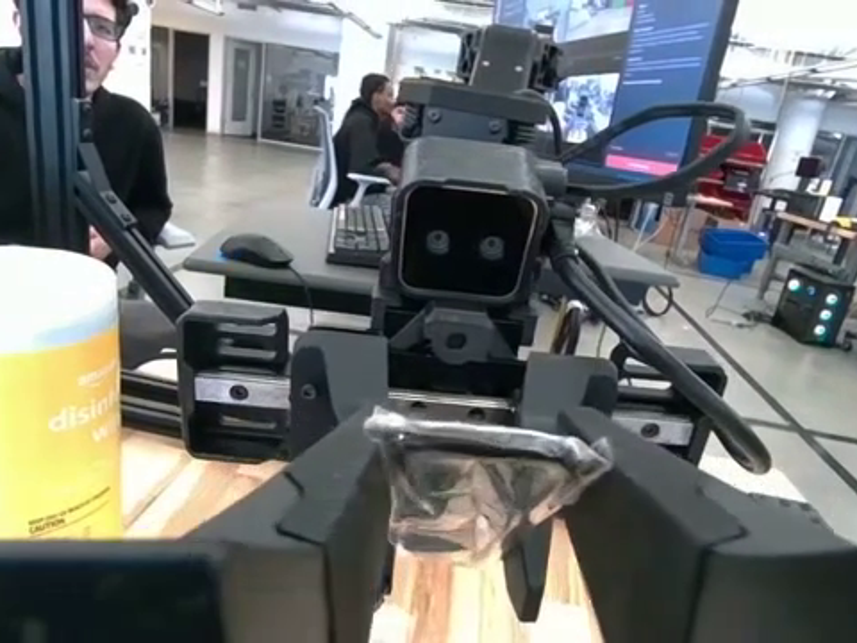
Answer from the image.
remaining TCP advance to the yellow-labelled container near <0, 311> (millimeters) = 170
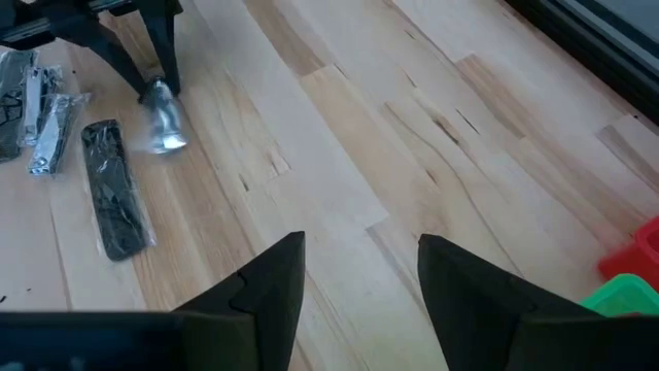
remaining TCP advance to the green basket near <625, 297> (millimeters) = 43
